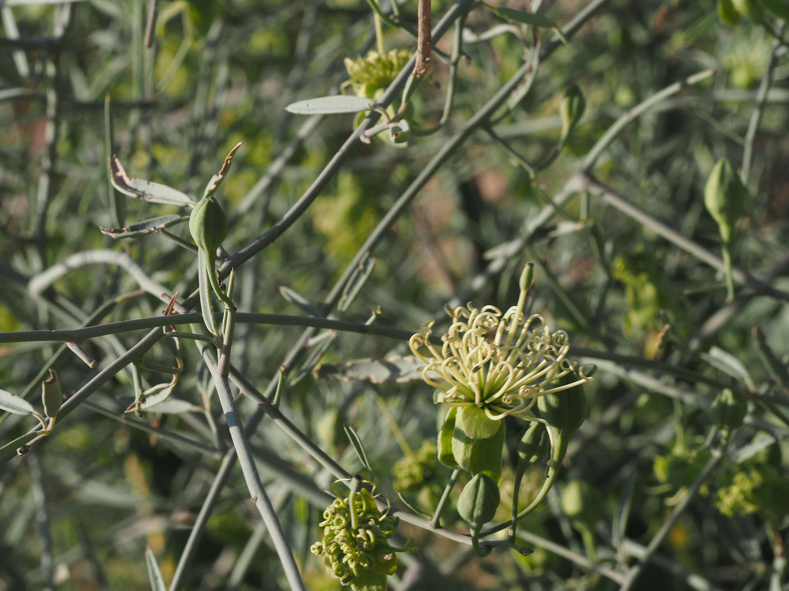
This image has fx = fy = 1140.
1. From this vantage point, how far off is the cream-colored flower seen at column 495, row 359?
~21.7 centimetres.
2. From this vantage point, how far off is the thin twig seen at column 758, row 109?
~27.7 centimetres.
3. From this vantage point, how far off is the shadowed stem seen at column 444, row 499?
~19.6 centimetres.
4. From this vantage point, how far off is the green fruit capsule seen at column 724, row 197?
~25.6 centimetres.
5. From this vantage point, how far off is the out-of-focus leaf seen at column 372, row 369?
~24.4 centimetres.
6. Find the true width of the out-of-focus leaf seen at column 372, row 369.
~0.5 centimetres.
